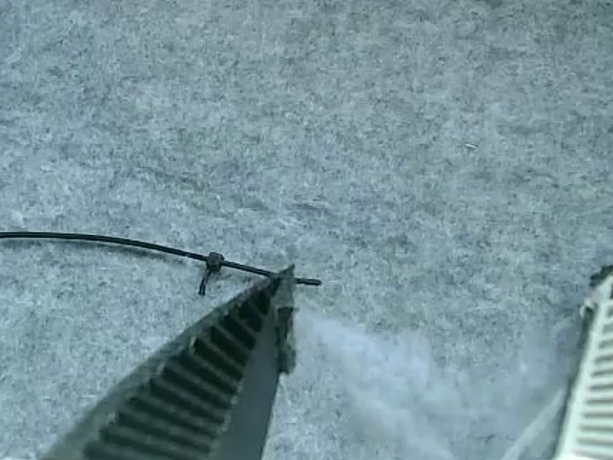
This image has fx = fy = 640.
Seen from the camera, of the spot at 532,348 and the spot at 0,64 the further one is the spot at 0,64.
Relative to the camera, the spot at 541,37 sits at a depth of 222 millimeters.
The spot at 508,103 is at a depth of 216 millimeters.
